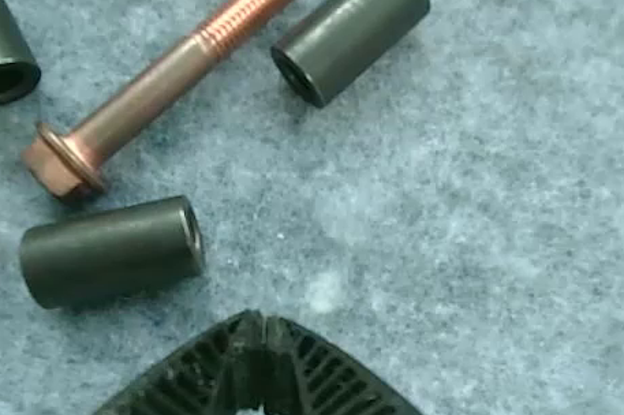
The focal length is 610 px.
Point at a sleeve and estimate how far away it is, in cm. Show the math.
Location: (108, 250)
Opposite edges: (101, 211), (121, 298)
Apparent span = √((121 − 101)² + (298 − 211)²) = 89 px
Physical span ≈ 1.8 cm
Depth = focal length × physical span / apparent span = 610 × 1.8 / 89 = 12.3 cm
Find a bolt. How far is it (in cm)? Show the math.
Location: (163, 74)
Opposite edges: (38, 179), (264, 24)
Apparent span = √((264 − 38)² + (179 − 24)²) = 274 px
Physical span ≈ 6.1 cm
Depth = focal length × physical span / apparent span = 610 × 6.1 / 274 = 13.6 cm
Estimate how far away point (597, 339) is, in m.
0.137
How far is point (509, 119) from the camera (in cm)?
14.4
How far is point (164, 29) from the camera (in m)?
0.146
